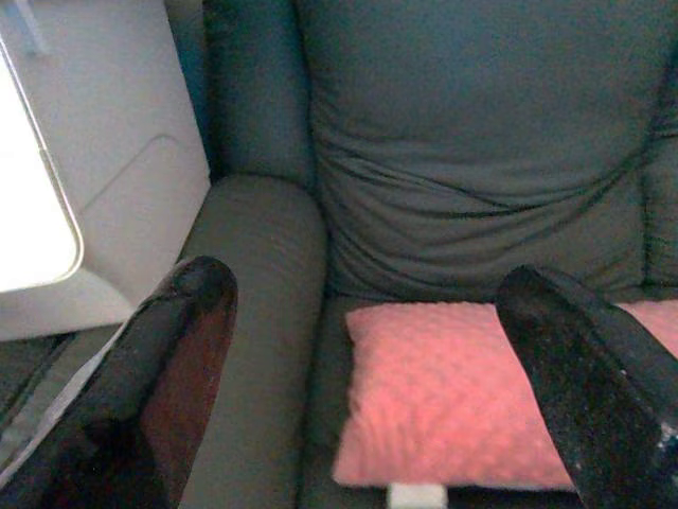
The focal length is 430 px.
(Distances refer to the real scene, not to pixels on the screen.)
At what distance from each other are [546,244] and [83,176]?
0.547m

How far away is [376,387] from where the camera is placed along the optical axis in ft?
1.263

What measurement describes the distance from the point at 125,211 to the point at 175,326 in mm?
316

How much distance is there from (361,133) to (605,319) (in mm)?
517

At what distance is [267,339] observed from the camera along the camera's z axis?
0.419m

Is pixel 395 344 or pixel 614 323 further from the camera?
pixel 395 344

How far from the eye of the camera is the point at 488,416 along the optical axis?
1.173ft

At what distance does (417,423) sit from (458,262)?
274 mm

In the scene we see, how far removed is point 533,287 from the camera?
9.0 cm

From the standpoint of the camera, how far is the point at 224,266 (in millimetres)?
95

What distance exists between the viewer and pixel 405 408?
36.6cm

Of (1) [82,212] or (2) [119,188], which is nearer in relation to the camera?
(1) [82,212]

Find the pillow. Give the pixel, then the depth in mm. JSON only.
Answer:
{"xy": [457, 392], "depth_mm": 370}

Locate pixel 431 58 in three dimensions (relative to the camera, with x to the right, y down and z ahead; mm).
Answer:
(100, -232, 508)

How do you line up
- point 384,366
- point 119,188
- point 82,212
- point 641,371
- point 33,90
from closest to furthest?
1. point 641,371
2. point 33,90
3. point 82,212
4. point 119,188
5. point 384,366

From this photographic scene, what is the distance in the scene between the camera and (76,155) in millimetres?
273

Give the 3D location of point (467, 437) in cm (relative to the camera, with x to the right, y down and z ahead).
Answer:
(9.8, 14.8, 35.2)

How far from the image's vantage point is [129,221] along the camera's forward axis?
0.350 m
